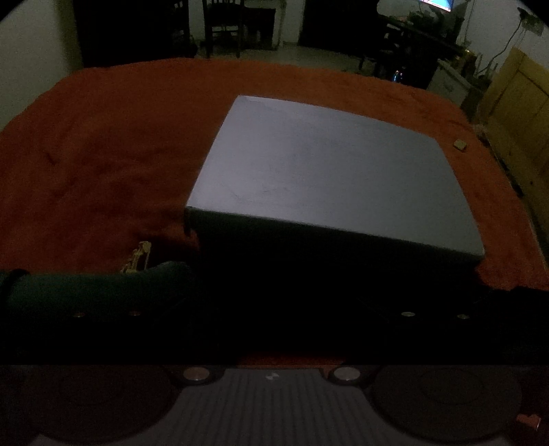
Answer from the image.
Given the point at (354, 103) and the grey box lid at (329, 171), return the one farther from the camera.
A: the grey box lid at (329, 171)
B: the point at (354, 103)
B

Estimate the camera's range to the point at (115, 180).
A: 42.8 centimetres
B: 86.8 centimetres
A

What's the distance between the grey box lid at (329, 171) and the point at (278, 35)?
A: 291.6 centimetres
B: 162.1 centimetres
A

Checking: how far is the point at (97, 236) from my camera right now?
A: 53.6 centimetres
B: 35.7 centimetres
B

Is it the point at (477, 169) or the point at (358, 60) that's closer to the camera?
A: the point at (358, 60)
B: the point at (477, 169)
B

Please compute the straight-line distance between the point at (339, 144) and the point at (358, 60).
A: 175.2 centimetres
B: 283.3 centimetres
B

